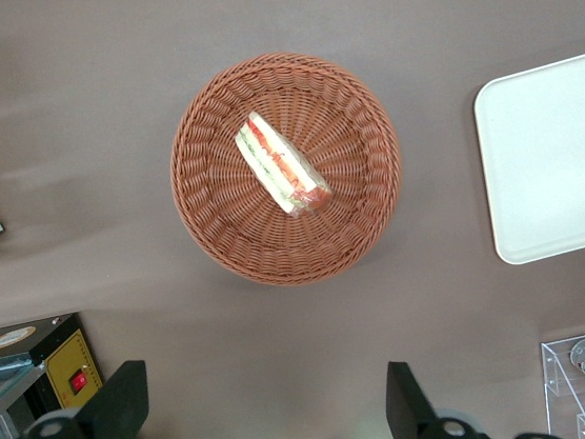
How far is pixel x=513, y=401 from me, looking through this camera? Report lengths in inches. Its depth is about 25.6 in.
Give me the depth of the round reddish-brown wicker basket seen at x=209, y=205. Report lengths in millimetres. Its depth is about 568 mm.
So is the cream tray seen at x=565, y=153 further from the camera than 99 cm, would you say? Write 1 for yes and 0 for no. 0
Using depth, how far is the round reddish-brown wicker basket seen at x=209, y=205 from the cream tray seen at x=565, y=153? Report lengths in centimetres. Just about 50.0 cm.
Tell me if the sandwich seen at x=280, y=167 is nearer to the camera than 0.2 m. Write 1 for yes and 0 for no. 0
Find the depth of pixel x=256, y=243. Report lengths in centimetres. Pixel x=256, y=243 sits about 58.4 cm away.
